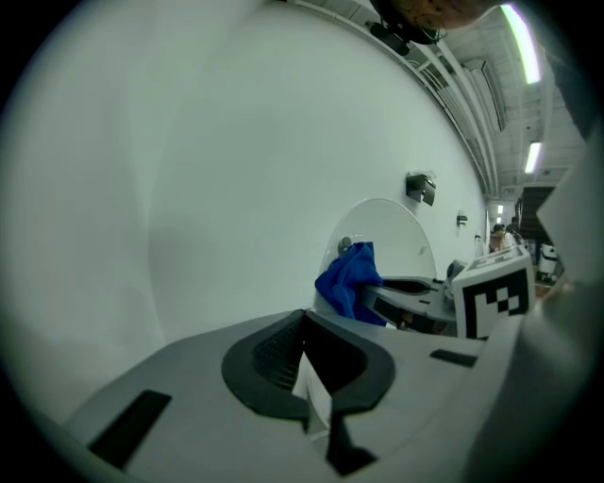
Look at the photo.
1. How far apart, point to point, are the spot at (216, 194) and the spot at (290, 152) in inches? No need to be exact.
Straight line: 10 inches.
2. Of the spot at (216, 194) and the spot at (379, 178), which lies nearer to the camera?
The spot at (216, 194) is nearer the lens.
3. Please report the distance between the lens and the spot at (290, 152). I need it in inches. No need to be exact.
Somewhere near 16 inches.
